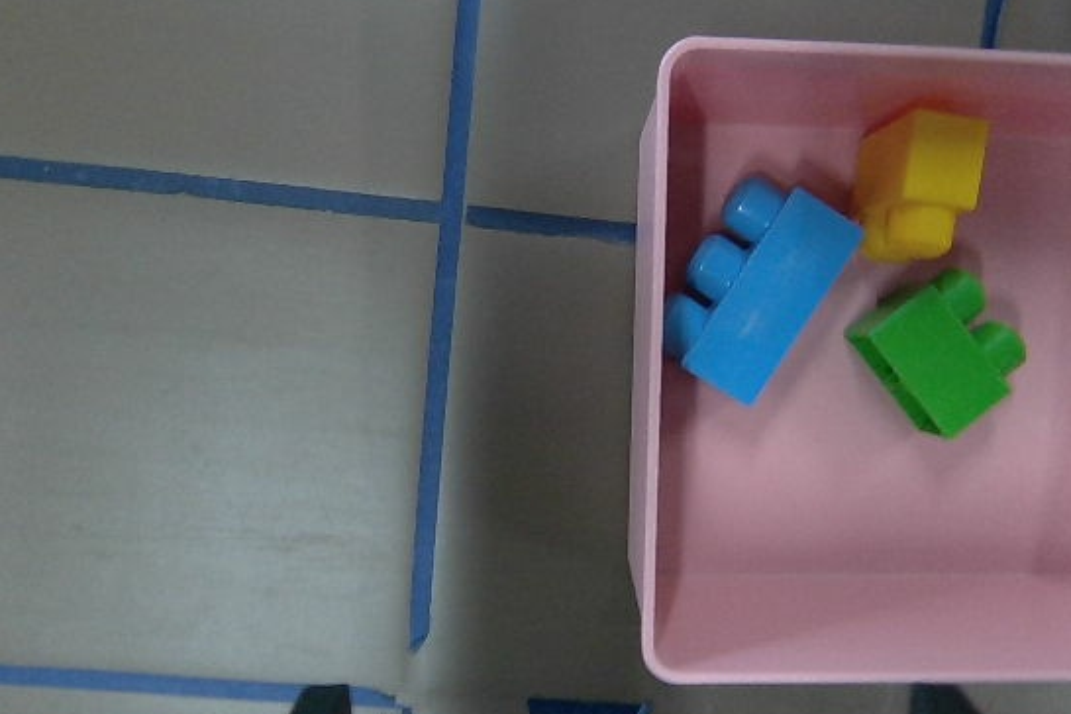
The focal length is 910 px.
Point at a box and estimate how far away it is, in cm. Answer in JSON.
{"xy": [652, 385], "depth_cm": 33.9}
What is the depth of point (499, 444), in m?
0.434
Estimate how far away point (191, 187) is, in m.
0.412
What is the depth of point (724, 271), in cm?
39.8
